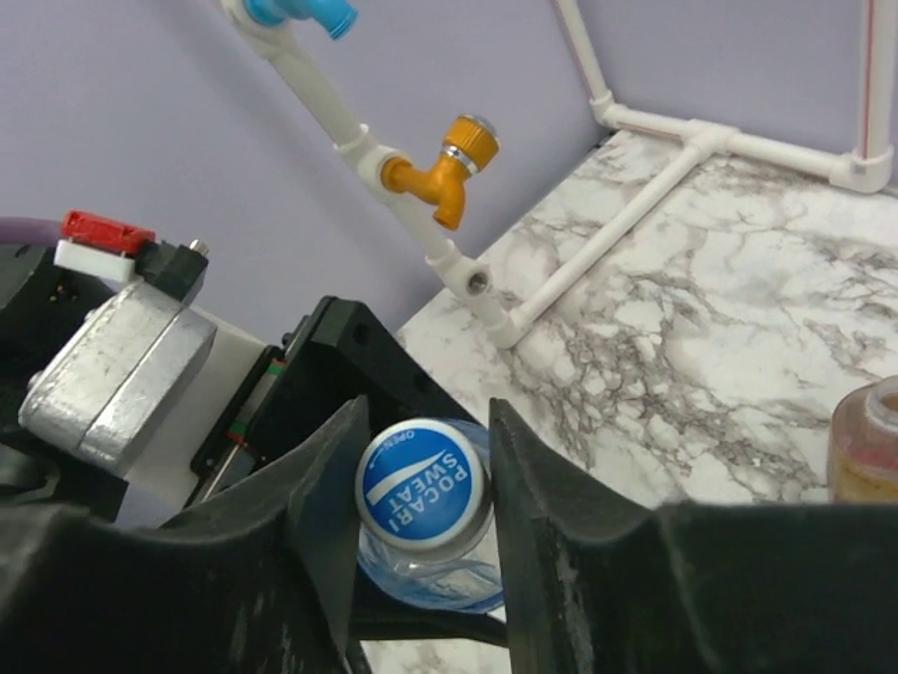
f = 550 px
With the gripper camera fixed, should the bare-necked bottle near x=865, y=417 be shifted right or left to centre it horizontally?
left
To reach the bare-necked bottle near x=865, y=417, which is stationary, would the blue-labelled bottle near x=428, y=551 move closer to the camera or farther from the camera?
farther
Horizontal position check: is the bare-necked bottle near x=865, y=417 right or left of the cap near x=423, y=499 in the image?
right
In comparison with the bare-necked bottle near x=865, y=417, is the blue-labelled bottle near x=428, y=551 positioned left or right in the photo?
left
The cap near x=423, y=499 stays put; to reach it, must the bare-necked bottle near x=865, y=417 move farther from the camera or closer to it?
closer
